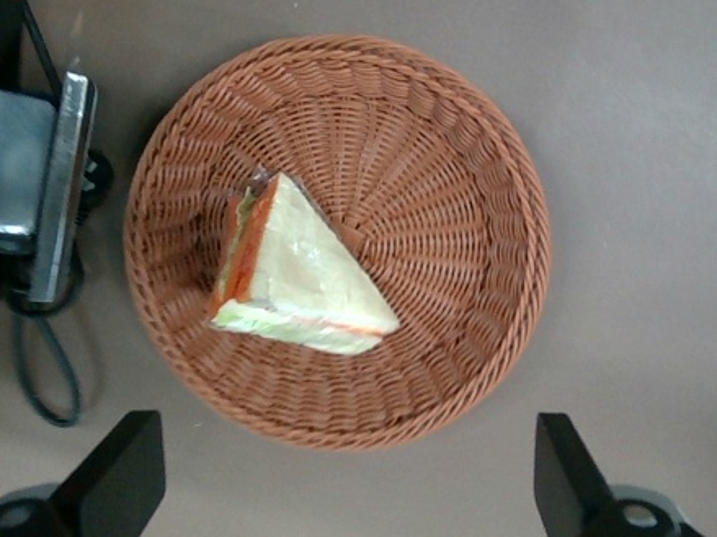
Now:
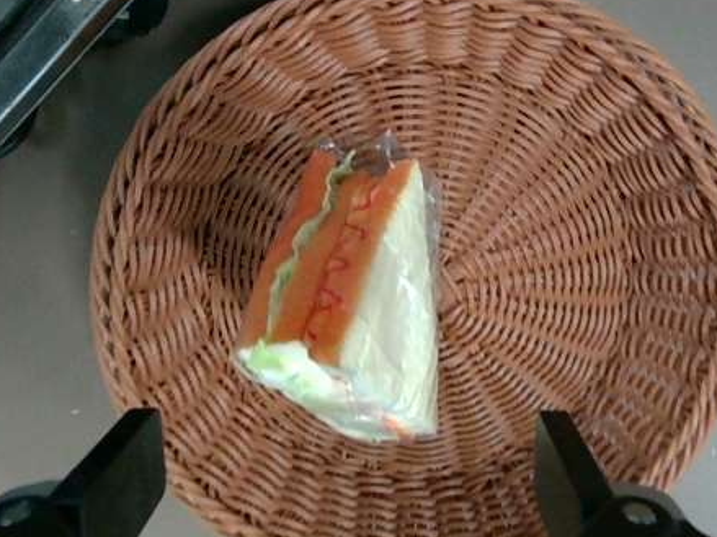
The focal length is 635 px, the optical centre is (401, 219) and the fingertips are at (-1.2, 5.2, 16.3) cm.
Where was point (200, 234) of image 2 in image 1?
[201, 281]
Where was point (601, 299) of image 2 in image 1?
[467, 226]
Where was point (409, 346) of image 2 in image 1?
[324, 278]
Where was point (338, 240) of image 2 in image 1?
[248, 240]
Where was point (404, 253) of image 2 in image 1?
[287, 228]
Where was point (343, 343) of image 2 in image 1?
[250, 288]
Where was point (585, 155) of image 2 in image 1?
[430, 131]
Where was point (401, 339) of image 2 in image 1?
[313, 275]
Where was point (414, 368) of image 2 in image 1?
[336, 288]
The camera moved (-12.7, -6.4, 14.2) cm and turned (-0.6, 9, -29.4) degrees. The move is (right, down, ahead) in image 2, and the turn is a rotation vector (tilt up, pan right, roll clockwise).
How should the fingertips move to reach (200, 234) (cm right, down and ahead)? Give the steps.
In image 1: (201, 281)
Lens distortion: small
Corrected for the turn = (201, 281) rotated by (0.6, -9, 29.4) degrees = (86, 139)
Disparity in x = 86 - 200 = -114 px
Pixels from centre = 86 - 401 = -315 px
Depth = (focal length · move right - pixels from centre · move ahead) / disparity = (635 · (-12.7) - (-315) · 14.2) / (-114) = (-8064.5 - (-4473)) / (-114) = -3591.5 / (-114) = 31.5 cm
Right of the camera = (x - centre x) · depth / focal length = (200 - 401) · 31.5 / 635 = -10.0 cm
Down from the camera = (y - centre y) · depth / focal length = (234 - 219) · 31.5 / 635 = 0.7 cm
From the fingertips = (right, down, depth) - fingertips = (-10.0, 0.7, 31.5) - (-1.2, 5.2, 16.3) = (-8.8, -4.5, 15.2) cm
Is that point where the fingertips would close? no
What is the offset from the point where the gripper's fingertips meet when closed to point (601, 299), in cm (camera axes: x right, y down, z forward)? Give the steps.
In image 1: (467, 226)
Lens distortion: small
Corrected for the turn = (467, 226) rotated by (0.6, -9, 29.4) degrees = (361, 226)
Disparity in x = 361 - 601 = -240 px
Pixels from centre = 361 - 401 = -40 px
Depth = (focal length · move right - pixels from centre · move ahead) / disparity = (635 · (-12.7) - (-40) · 14.2) / (-240) = (-8064.5 - (-568)) / (-240) = -7496.5 / (-240) = 31.2 cm
Right of the camera = (x - centre x) · depth / focal length = (601 - 401) · 31.2 / 635 = 9.8 cm
Down from the camera = (y - centre y) · depth / focal length = (299 - 219) · 31.2 / 635 = 3.9 cm
From the fingertips = (right, down, depth) - fingertips = (9.8, 3.9, 31.2) - (-1.2, 5.2, 16.3) = (11.0, -1.3, 14.9) cm
Is that point where the fingertips would close? no
